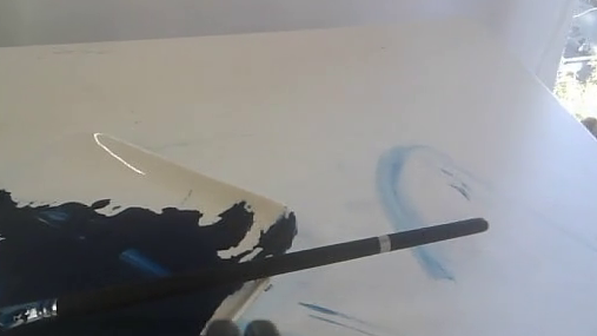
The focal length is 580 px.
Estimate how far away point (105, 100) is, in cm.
58.3
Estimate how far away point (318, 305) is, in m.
0.339
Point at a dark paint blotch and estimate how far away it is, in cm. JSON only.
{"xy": [47, 250], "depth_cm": 39.4}
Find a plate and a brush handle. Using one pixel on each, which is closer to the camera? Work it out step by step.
Plate: at (47, 218), depth ≈ 42.4 cm
Brush handle: at (230, 274), depth ≈ 35.1 cm
Depths: 35.1 < 42.4
Closer to the camera: brush handle
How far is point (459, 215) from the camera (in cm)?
39.8
